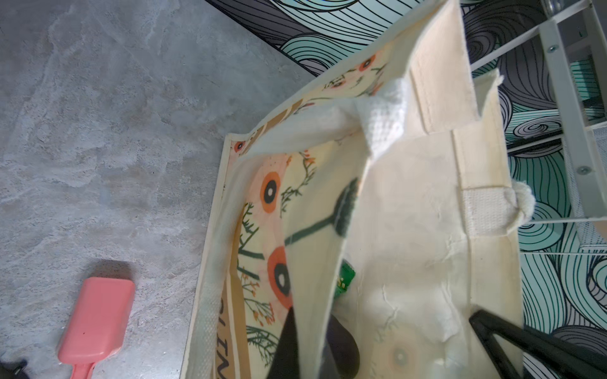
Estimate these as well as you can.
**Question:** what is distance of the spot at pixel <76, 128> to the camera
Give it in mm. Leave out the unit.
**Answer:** 257

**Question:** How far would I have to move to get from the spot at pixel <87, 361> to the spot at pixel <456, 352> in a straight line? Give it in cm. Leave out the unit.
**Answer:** 35

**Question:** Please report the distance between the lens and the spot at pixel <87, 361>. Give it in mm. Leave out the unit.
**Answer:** 212

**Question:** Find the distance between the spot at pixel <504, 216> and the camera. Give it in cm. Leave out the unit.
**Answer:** 17

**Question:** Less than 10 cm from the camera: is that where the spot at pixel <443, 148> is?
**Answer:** no

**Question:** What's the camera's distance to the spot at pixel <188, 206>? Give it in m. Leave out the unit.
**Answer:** 0.31

